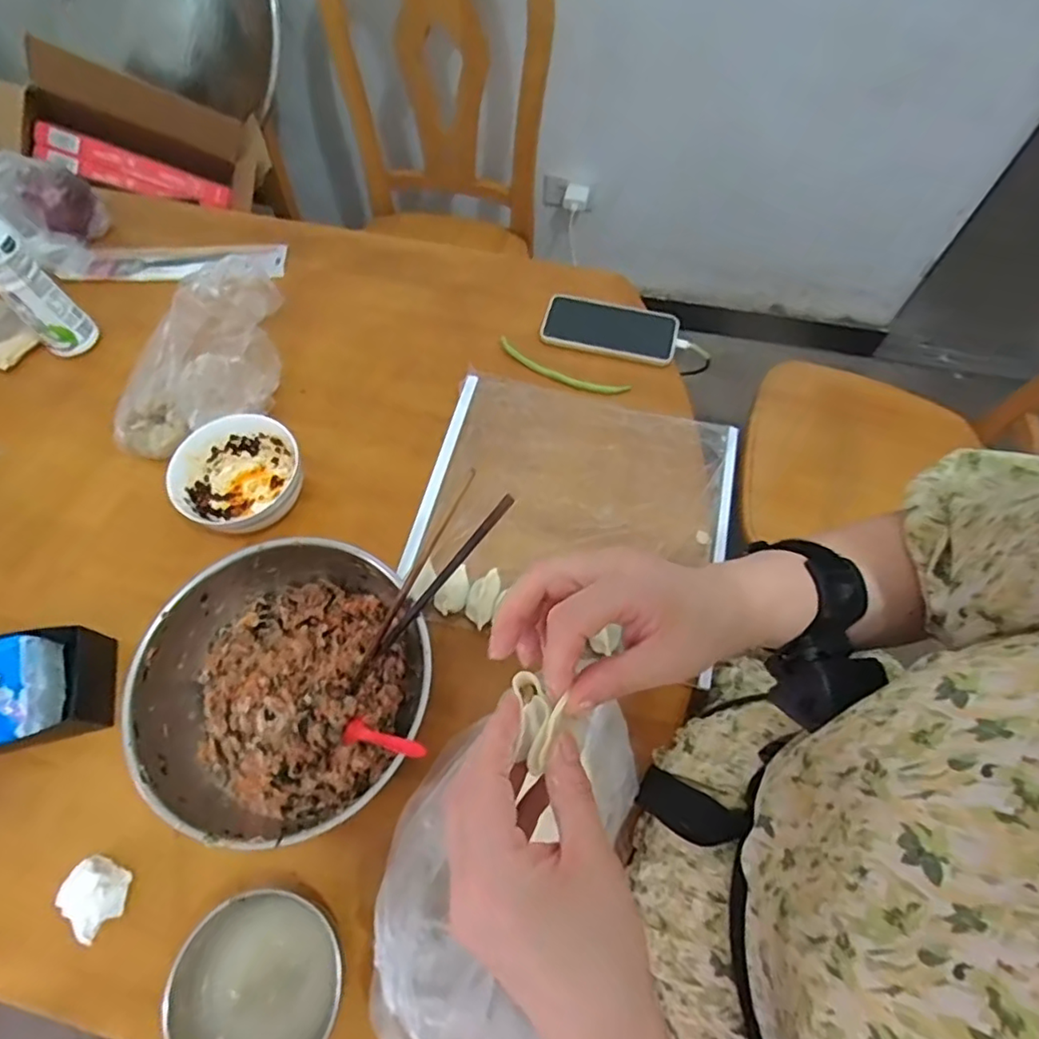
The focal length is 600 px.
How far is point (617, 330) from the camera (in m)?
0.733
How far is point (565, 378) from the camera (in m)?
0.706
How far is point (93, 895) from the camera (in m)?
0.450
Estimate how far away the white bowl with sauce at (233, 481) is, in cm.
61.6
